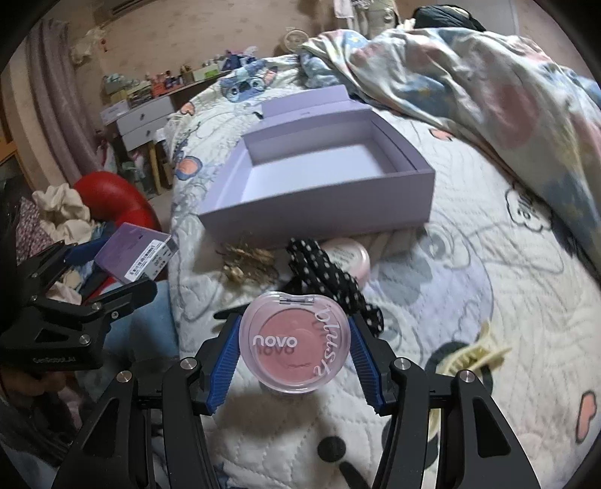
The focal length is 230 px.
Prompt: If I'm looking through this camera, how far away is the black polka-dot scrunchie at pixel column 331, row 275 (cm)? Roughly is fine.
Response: 16

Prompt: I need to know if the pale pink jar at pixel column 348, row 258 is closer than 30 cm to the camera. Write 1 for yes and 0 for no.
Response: 1

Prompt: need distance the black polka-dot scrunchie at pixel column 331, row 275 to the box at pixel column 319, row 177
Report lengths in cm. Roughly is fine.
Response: 18

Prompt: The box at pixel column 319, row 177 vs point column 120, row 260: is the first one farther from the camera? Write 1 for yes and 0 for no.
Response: 1

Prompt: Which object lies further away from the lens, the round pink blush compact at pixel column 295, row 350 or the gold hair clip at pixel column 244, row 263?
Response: gold hair clip

